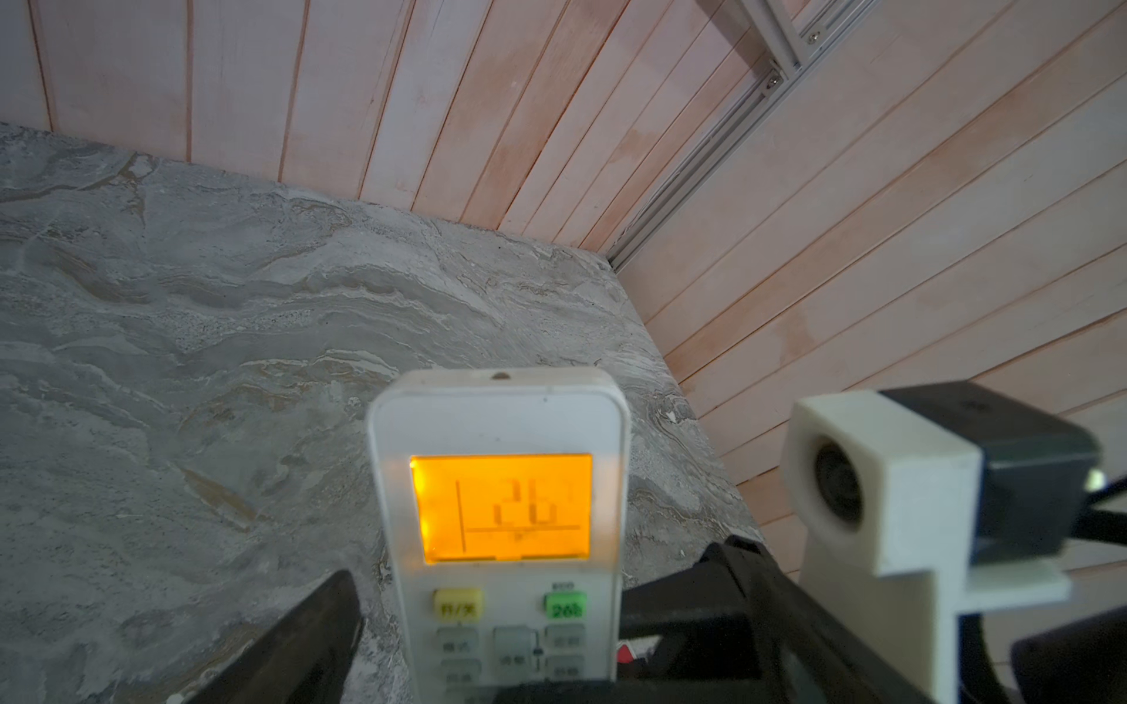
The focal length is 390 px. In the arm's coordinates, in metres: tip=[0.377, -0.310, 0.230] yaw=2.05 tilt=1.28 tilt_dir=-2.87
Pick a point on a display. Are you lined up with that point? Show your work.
Display: pixel (500, 506)
Spot straight below the gripper: (548, 591)
Gap right in the image ≈ -0.023 m
Gap up in the image ≈ 0.008 m
Image right, in the arm's axes = (cos(yaw), sin(yaw)) = (cos(2.05), sin(2.05)) = (-0.461, 0.887)
Image up, in the arm's axes = (-sin(yaw), cos(yaw)) = (-0.887, -0.461)
Move = gap right * image right + gap up * image up = -0.023 * (-0.461, 0.887) + 0.008 * (-0.887, -0.461) = (0.004, -0.024) m
Target = tip + move = (0.377, -0.310) + (0.004, -0.024) = (0.381, -0.334) m
Length of the move = sqrt(0.004^2 + (-0.024)^2) = 0.024 m
Lined up (within 0.02 m)? 0.024 >= 0.02, so no
